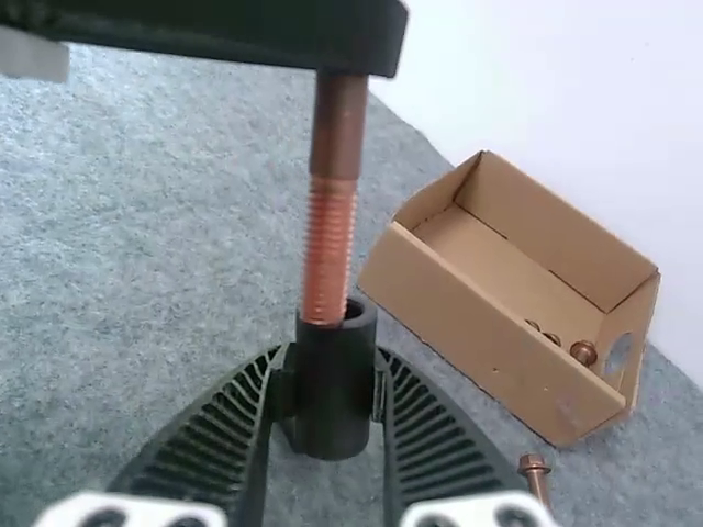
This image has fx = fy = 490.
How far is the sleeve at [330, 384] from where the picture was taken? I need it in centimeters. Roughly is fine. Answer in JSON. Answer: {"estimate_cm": 12}
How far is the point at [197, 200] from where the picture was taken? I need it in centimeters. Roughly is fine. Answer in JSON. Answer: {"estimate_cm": 37}
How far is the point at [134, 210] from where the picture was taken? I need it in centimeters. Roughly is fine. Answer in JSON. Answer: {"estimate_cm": 35}
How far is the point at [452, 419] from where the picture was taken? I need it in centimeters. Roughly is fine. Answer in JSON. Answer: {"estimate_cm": 10}
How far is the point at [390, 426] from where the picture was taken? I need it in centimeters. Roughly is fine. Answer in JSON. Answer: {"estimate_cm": 10}
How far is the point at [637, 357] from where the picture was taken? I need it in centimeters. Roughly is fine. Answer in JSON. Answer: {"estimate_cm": 35}
